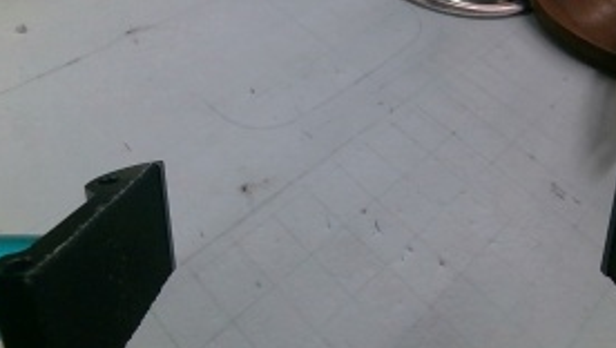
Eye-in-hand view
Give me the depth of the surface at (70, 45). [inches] 10.1 inches, roughly.
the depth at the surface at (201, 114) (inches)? Maybe 9.3 inches.
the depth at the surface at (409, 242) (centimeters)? Somewhere near 20.4 centimeters.
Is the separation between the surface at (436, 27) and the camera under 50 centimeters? Yes.
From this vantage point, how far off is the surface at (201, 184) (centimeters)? Somewhere near 21.3 centimeters.
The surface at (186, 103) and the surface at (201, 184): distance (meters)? Straight line: 0.048 meters.
